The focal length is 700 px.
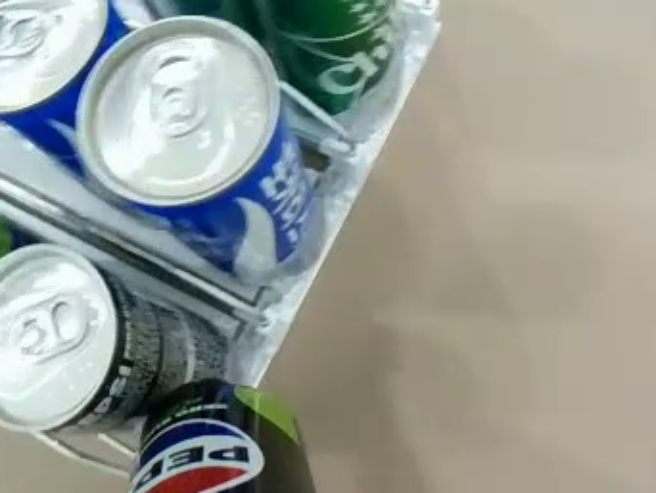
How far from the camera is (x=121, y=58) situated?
17.4 centimetres

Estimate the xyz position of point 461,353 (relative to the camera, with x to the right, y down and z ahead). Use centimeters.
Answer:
(5.8, 4.5, 29.2)

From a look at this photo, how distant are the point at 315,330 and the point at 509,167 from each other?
0.12 meters

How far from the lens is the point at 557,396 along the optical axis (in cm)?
28.5

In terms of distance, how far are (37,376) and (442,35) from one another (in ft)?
0.81

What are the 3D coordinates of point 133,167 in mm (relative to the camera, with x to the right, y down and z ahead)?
(-48, -20, 168)

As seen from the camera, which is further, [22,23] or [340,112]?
[340,112]

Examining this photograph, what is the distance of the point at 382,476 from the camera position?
0.927 ft

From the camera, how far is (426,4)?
12.90 inches

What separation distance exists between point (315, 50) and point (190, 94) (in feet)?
0.25

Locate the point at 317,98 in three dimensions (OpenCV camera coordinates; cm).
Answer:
(-0.3, -5.9, 27.2)

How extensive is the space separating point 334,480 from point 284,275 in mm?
90

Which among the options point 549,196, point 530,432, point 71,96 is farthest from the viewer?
point 549,196

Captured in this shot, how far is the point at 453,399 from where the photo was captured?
288 mm

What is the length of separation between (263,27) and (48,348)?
13.8 cm

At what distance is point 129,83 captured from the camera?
0.17 metres

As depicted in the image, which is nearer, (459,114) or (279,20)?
(279,20)

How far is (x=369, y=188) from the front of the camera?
31.0cm

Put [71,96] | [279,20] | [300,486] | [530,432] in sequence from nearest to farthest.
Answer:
[300,486], [71,96], [279,20], [530,432]

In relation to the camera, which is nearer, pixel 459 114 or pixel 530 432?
pixel 530 432

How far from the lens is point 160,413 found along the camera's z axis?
7.33 inches

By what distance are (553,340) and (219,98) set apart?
0.19 meters

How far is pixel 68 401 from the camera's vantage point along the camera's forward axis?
169 millimetres
